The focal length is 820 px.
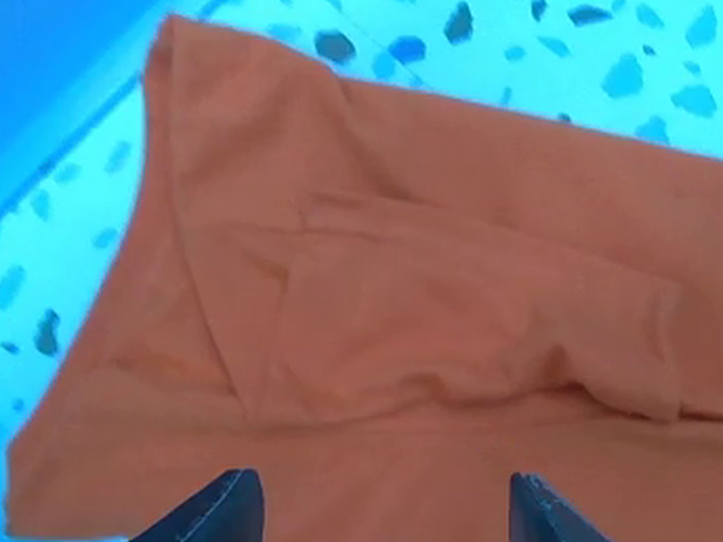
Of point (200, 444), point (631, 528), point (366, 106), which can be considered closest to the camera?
point (631, 528)

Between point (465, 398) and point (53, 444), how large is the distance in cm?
17.2

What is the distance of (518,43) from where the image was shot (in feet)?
1.210

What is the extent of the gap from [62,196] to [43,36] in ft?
0.219

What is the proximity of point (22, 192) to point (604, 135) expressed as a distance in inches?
10.05

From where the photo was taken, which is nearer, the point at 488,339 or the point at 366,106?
the point at 488,339

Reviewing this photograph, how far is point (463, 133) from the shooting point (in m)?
0.358

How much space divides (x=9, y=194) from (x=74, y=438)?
4.46 inches

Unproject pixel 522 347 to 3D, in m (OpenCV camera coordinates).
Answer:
(0.064, 0.031, 0.320)

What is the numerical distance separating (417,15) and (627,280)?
0.152 m

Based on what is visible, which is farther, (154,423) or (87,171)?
(87,171)

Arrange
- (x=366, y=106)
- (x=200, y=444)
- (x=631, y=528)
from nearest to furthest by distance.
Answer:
(x=631, y=528) → (x=200, y=444) → (x=366, y=106)

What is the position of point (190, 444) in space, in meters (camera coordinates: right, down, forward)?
(-0.070, 0.071, 0.336)

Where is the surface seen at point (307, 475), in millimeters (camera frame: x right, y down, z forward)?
(-21, 83, 327)

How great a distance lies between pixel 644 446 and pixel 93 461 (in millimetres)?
224

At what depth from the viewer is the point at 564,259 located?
339 mm

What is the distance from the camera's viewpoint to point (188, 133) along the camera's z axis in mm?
360

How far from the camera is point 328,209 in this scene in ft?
1.156

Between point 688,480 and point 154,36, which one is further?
point 154,36

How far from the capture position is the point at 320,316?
342 mm

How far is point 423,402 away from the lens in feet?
1.076

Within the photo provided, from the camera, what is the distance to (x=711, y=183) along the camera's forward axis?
1.115 ft

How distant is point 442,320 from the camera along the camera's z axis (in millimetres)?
336
